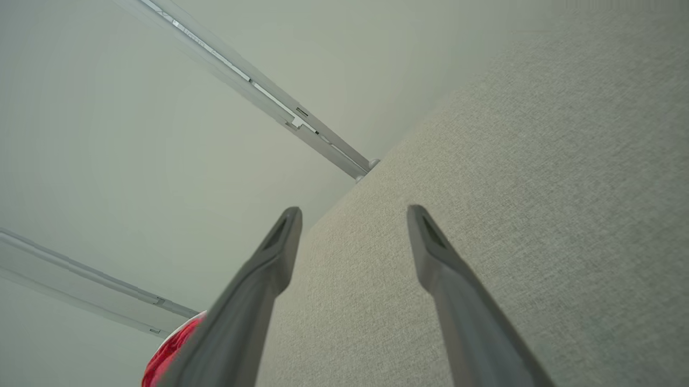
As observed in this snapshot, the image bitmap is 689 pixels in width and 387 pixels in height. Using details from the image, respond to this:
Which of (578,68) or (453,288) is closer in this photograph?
(453,288)

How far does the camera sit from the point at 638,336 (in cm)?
11.6

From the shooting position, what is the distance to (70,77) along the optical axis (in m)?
0.62

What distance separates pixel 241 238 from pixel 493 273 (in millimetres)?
902

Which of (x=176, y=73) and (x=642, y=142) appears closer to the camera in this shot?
(x=642, y=142)

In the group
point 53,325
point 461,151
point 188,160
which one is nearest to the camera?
point 461,151

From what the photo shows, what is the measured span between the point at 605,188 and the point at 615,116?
0.197 feet

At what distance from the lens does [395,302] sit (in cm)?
23.6

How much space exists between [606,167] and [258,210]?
0.85 m

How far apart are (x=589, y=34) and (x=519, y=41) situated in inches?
4.00

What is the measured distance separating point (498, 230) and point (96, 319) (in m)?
1.33

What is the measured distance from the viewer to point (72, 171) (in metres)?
0.77

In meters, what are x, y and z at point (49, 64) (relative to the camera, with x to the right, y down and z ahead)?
(-0.715, -0.314, 0.603)

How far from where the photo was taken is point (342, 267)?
0.33 metres

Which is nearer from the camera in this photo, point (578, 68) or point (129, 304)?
point (578, 68)

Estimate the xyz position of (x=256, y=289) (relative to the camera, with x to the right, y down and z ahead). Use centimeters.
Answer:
(-2.4, 2.6, 7.2)

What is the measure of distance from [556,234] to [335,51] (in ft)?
2.01

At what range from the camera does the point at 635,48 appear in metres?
0.19

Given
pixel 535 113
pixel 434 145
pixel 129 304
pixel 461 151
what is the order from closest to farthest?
pixel 535 113, pixel 461 151, pixel 434 145, pixel 129 304

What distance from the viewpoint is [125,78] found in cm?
63.7

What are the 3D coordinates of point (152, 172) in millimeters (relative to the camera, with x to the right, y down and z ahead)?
(-576, -62, 789)

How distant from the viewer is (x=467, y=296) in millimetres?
70

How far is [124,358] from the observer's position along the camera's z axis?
0.92 m
